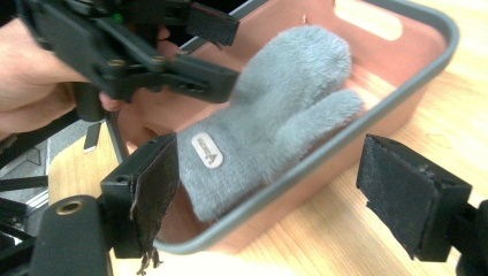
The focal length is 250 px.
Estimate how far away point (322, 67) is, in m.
0.229
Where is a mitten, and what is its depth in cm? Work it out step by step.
Location: (276, 121)
Edge pixels: (182, 182), (349, 50)
Span in the image = sqrt((349 - 182)^2 + (182 - 50)^2) = 213 px
Actual span: about 20.1 cm
Distance = focal length * actual span / span in the image = 250 * 20.1 / 213 = 23.6 cm
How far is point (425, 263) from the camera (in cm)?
18.2
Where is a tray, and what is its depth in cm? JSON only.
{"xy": [403, 63], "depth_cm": 23.2}
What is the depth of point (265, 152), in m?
0.207
